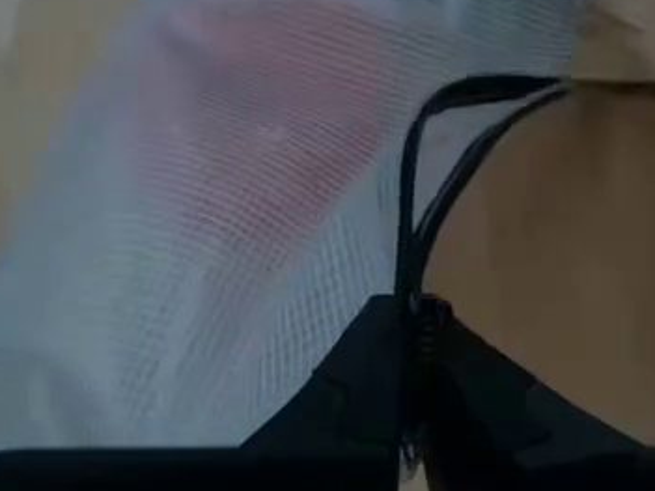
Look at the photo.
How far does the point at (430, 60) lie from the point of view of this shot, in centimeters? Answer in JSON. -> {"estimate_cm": 27.2}
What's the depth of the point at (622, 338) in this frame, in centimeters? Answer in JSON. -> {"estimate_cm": 23.6}
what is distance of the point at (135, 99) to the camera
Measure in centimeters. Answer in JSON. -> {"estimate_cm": 31.2}
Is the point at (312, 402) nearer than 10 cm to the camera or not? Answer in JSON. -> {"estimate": true}
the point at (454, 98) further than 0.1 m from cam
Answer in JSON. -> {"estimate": true}
